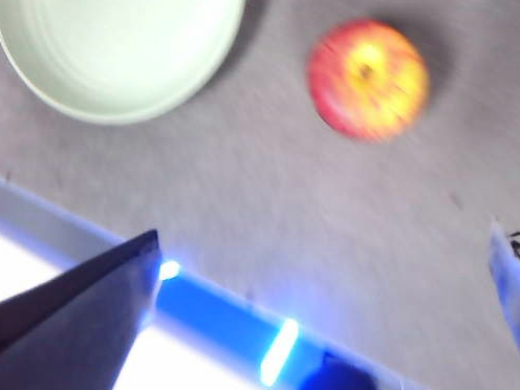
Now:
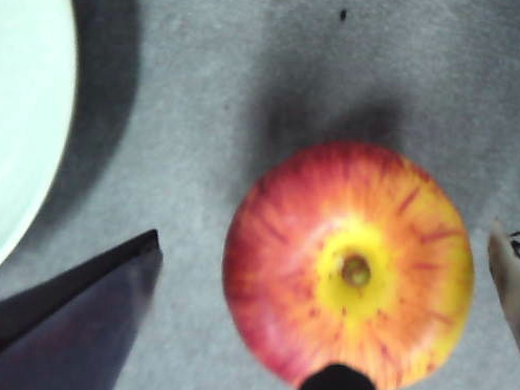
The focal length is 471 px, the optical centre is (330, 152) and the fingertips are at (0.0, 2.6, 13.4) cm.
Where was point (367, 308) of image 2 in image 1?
[370, 87]
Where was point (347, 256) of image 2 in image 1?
[363, 66]
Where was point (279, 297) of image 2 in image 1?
[332, 78]
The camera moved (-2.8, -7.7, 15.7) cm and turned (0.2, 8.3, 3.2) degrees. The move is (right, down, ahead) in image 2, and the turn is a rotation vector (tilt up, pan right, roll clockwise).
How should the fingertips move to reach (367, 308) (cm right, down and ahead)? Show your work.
Same point in image 1: (370, 87)
Lens distortion: small
Without the rotation = (370, 87) rotated by (-0.2, -8.3, -3.2) degrees = (298, 89)
Disparity in y = 89 - 308 = -219 px
Pixels from centre = 89 - 152 = -63 px
Depth = (focal length * move down - pixels from centre * move ahead) / disparity = (471 * (-7.7) - (-63) * 15.7) / (-219) = (-3626.7 - (-989.1)) / (-219) = -2637.6 / (-219) = 12.0 cm
Right of the camera = (x - centre x) * depth / focal length = (367 - 330) * 12.0 / 471 = 0.9 cm
Down from the camera = (y - centre y) * depth / focal length = (308 - 152) * 12.0 / 471 = 4.0 cm
From the fingertips = (right, down, depth) - fingertips = (0.9, 4.0, 12.0) - (0.0, 2.6, 13.4) = (0.9, 1.4, -1.4) cm
Would closing now pinch that exact spot? yes
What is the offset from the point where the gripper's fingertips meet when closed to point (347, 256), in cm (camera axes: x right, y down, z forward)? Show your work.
Same point in image 1: (363, 66)
Lens distortion: small
Without the rotation = (363, 66) rotated by (-0.2, -8.3, -3.2) degrees = (290, 68)
Disparity in y = 68 - 256 = -188 px
Pixels from centre = 68 - 152 = -84 px
Depth = (focal length * move down - pixels from centre * move ahead) / disparity = (471 * (-7.7) - (-84) * 15.7) / (-188) = (-3626.7 - (-1318.8)) / (-188) = -2307.9 / (-188) = 12.3 cm
Right of the camera = (x - centre x) * depth / focal length = (347 - 330) * 12.3 / 471 = 0.4 cm
Down from the camera = (y - centre y) * depth / focal length = (256 - 152) * 12.3 / 471 = 2.7 cm
From the fingertips = (right, down, depth) - fingertips = (0.4, 2.7, 12.3) - (0.0, 2.6, 13.4) = (0.4, 0.1, -1.1) cm
Would closing now pinch that exact spot? yes
